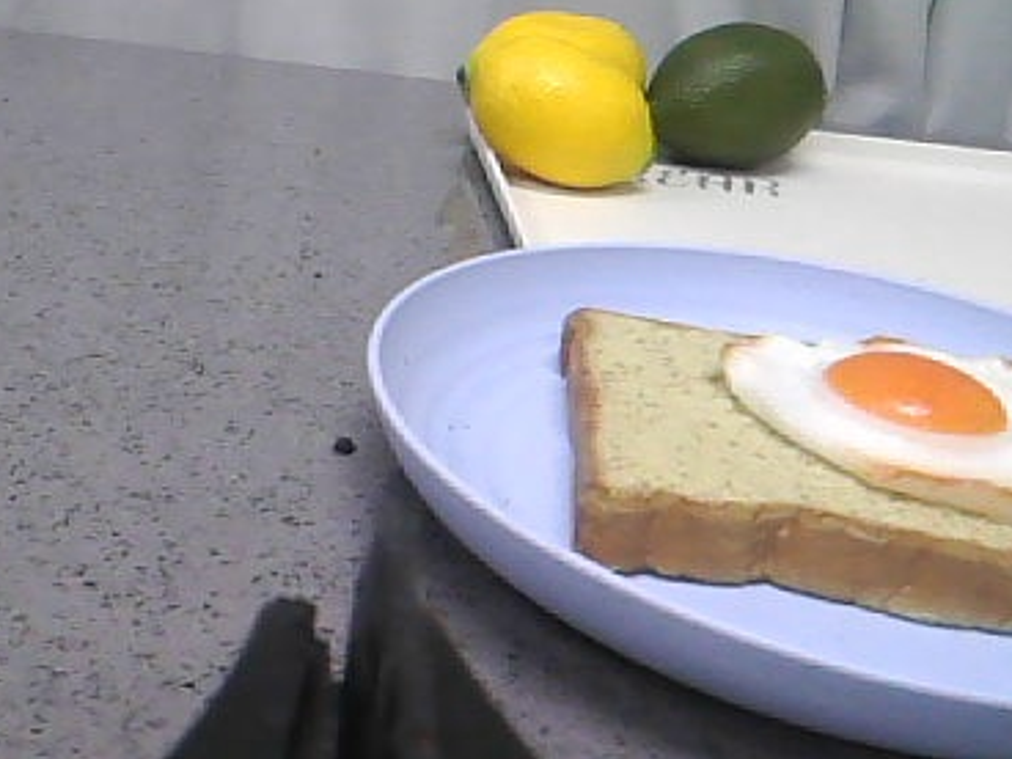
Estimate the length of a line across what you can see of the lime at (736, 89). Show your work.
Real span ≈ 6.6 cm
Endpoints: (721, 24), (755, 166)
Span in pixels = √((755 − 721)² + (166 − 24)²) = 146 px
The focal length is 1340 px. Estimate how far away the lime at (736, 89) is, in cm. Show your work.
Distance = focal length × real span ÷ span in pixels = 1340 × 6.6 ÷ 146 = 60.6 cm
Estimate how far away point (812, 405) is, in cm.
31.2
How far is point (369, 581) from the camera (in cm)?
12.4
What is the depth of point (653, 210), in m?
0.562
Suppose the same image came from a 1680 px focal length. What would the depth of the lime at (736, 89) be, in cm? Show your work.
Distance = focal length × real span ÷ span in pixels = 1680 × 6.6 ÷ 146 = 75.9 cm
